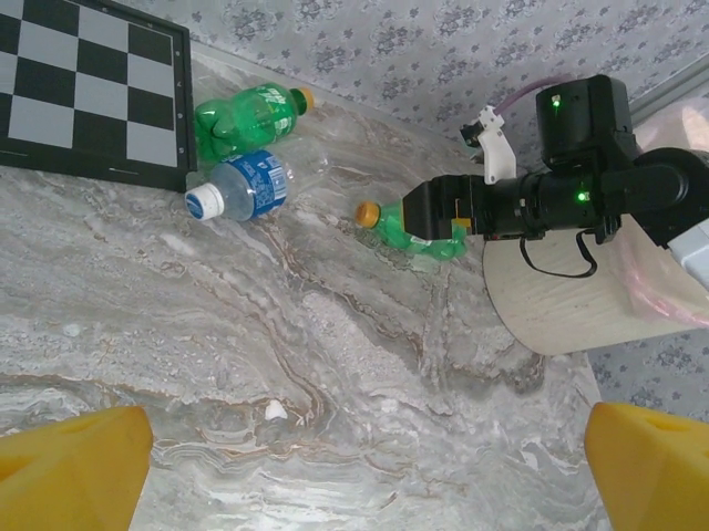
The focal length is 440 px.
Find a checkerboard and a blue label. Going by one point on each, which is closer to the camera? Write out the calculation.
Checkerboard: at (96, 87), depth ≈ 37.6 cm
Blue label: at (264, 174), depth ≈ 41.5 cm
Depths: 37.6 < 41.5
Answer: checkerboard
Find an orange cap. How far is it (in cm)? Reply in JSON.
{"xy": [368, 210], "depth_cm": 51.0}
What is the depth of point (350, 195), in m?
0.563
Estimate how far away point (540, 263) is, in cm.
57.4
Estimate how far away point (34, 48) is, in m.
0.359
